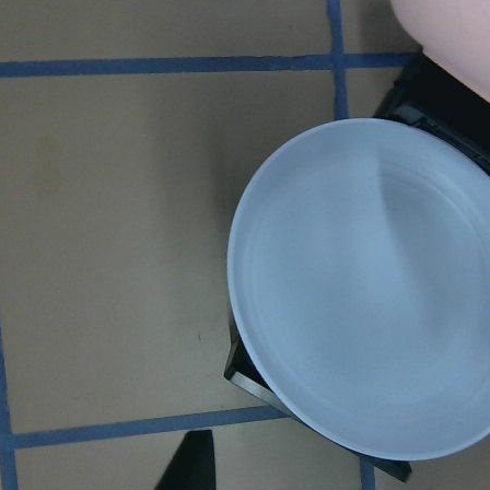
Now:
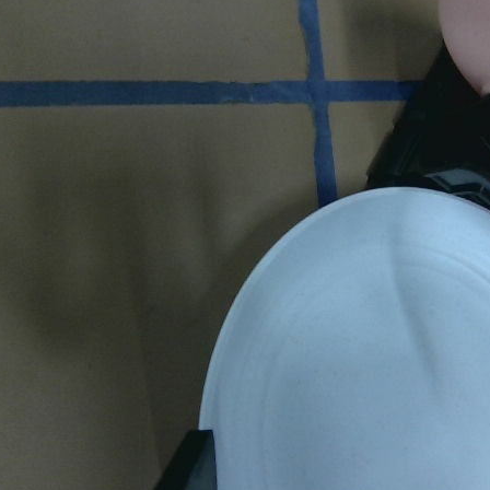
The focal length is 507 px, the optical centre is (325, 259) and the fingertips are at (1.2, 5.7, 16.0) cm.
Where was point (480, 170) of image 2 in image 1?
[418, 106]
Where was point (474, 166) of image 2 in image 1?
[414, 104]
